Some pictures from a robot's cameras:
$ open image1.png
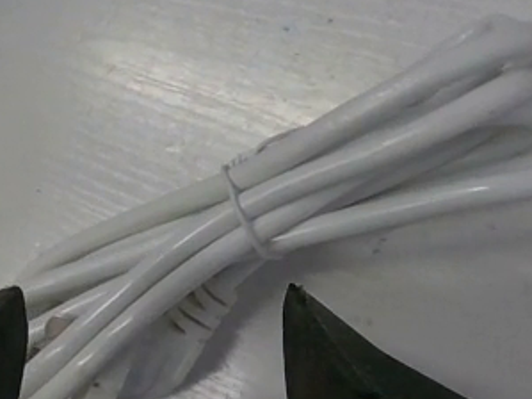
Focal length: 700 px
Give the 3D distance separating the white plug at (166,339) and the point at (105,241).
3.8 centimetres
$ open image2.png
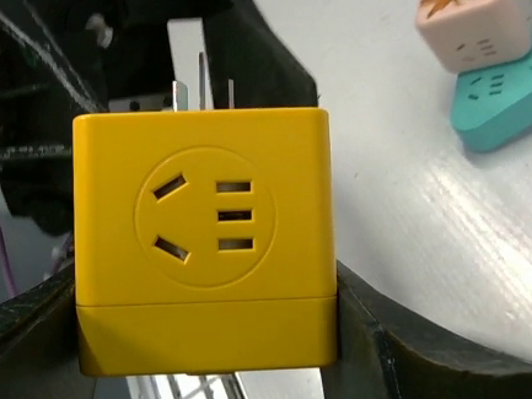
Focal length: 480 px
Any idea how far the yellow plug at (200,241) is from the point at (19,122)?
13.0 centimetres
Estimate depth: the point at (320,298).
10.7 centimetres
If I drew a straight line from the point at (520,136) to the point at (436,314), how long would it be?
13.9 centimetres
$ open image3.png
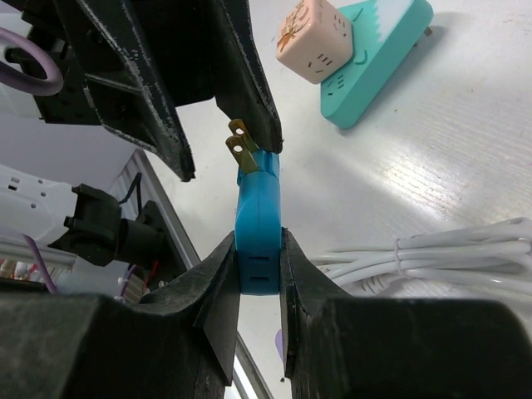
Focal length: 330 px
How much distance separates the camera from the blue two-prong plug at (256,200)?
11.9 centimetres
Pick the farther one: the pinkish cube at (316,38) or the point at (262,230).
the pinkish cube at (316,38)
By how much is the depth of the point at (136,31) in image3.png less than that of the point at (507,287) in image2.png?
20.5 centimetres
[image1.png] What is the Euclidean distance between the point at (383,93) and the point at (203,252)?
6.0 centimetres
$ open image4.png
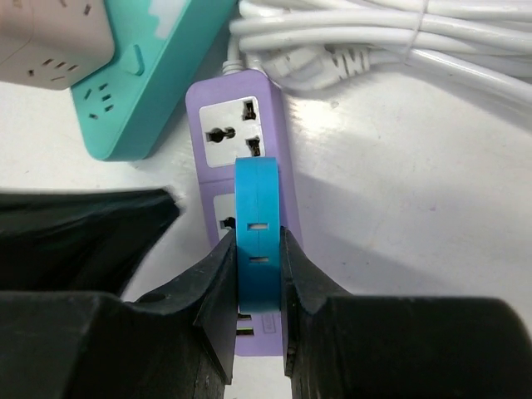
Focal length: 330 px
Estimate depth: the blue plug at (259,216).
11.9 centimetres
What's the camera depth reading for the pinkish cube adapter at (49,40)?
14.7 centimetres
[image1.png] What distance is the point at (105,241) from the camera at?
21.0 centimetres
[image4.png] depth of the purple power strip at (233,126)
17.3 centimetres
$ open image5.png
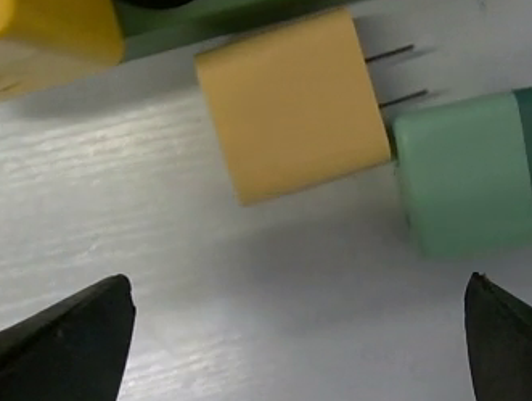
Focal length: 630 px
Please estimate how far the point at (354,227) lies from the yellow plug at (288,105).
4.9 centimetres
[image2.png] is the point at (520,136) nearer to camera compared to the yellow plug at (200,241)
no
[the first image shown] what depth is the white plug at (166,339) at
19.3 centimetres
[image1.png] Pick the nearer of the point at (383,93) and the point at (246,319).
the point at (383,93)
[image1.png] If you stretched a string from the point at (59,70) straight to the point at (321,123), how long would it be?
11.1 centimetres
